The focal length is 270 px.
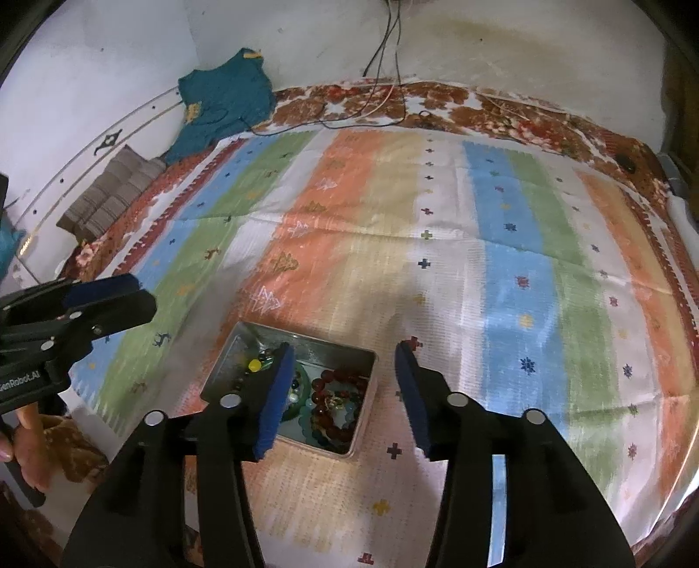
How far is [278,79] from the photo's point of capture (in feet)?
2.82

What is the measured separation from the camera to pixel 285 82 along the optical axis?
870 millimetres

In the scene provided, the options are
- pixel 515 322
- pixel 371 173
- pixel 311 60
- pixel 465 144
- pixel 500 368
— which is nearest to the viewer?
pixel 500 368

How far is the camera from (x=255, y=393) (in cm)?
8.1

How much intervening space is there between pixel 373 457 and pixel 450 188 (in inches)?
16.99

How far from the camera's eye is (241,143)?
26.59 inches

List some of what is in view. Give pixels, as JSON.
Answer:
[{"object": "green bangle", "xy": [302, 393]}, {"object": "dark red bead bracelet", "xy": [336, 406]}]

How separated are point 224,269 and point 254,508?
0.32 meters

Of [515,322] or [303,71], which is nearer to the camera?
[515,322]

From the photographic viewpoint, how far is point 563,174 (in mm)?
463

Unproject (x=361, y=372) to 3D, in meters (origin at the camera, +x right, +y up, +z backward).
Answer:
(0.012, -0.082, -0.245)

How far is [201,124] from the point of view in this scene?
708 millimetres

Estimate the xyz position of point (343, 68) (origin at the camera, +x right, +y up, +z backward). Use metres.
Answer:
(-0.019, 0.823, -0.777)

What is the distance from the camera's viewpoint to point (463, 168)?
47.4cm

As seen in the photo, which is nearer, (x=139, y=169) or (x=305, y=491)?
(x=305, y=491)

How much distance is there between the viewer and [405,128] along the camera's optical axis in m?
0.61

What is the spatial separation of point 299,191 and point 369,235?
0.18 m

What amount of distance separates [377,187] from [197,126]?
73.6 cm
